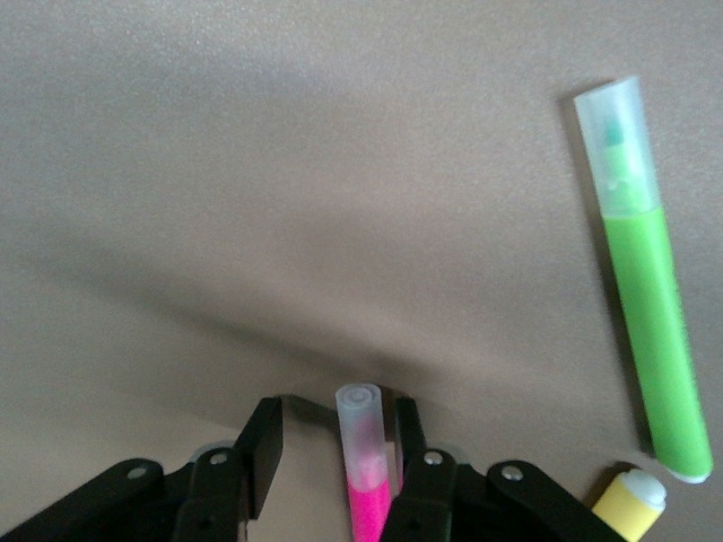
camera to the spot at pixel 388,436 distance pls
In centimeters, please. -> 16.0 cm or so.
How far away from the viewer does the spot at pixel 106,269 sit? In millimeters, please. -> I'd say 148 mm.
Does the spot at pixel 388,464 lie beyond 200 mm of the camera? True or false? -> False
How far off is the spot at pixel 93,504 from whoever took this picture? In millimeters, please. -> Its depth is about 97 mm.
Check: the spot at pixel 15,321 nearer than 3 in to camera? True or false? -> False
